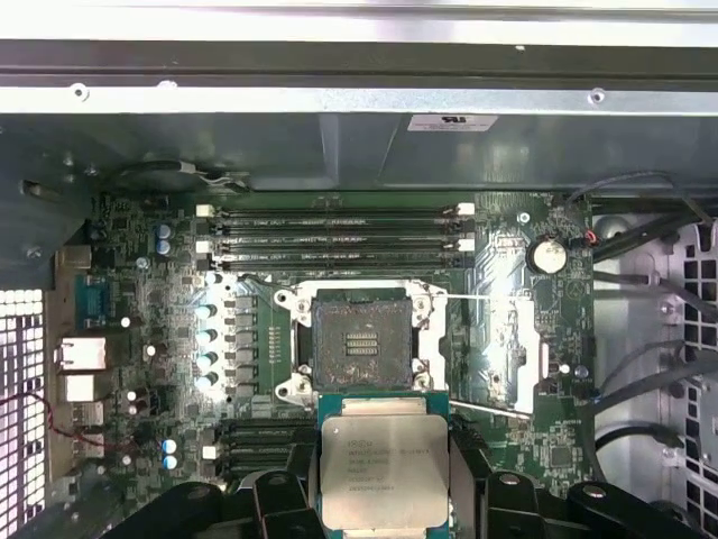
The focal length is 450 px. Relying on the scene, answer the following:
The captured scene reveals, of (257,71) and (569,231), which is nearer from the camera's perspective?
(257,71)

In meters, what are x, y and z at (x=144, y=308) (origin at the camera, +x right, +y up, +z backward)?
(-0.128, -0.020, -0.263)

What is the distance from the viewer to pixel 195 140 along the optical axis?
0.176 metres

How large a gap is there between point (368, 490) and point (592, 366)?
0.191 metres

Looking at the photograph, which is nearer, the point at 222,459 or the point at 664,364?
the point at 222,459

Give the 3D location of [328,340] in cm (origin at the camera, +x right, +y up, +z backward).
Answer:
(-1.8, -3.9, -26.3)

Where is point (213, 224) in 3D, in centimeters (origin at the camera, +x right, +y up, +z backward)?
(-8.3, 2.9, -25.2)

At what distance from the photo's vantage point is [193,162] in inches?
8.37

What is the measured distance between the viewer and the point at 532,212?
0.892ft

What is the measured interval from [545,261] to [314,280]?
0.457ft

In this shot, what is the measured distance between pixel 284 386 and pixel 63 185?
15.3cm

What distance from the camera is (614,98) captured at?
0.121 metres

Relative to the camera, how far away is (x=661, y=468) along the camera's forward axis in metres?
0.286

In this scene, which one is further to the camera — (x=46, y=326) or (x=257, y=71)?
(x=46, y=326)

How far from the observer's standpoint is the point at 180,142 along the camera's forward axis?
0.177 meters

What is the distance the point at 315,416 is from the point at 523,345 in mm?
126

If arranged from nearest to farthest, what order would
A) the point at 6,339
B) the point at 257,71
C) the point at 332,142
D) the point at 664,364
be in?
the point at 257,71 → the point at 332,142 → the point at 6,339 → the point at 664,364

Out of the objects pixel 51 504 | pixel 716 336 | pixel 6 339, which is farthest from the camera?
pixel 716 336

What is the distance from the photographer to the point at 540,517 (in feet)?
0.301

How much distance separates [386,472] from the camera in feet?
0.471

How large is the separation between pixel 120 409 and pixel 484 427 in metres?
0.216

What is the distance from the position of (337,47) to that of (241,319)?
179mm

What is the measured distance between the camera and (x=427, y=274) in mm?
268
